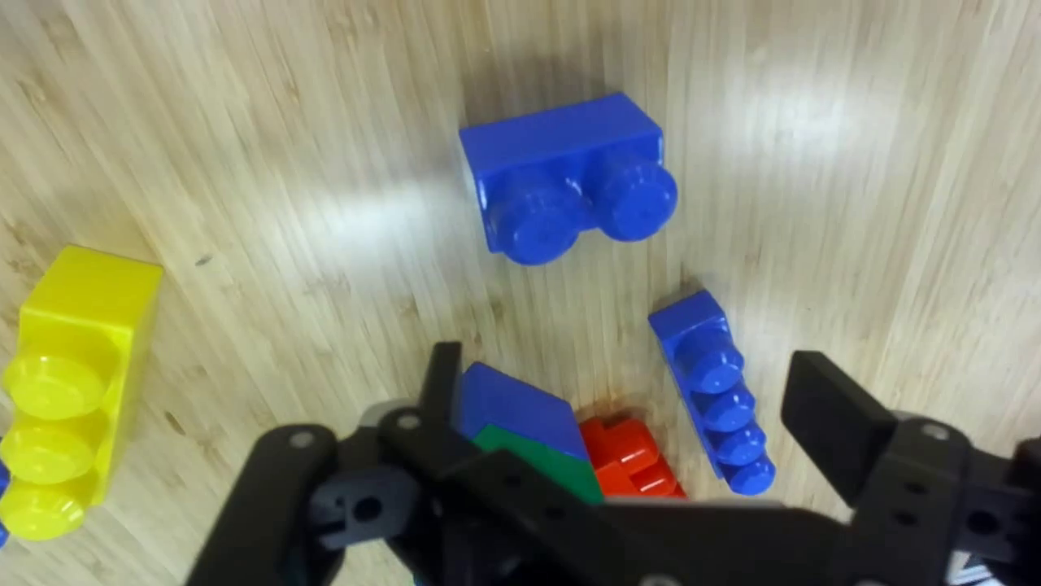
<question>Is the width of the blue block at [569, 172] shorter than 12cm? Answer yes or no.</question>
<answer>Yes</answer>
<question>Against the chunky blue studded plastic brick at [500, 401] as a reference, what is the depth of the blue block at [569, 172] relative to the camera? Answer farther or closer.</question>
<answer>Closer</answer>
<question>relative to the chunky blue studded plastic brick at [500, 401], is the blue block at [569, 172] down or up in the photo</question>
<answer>Up</answer>
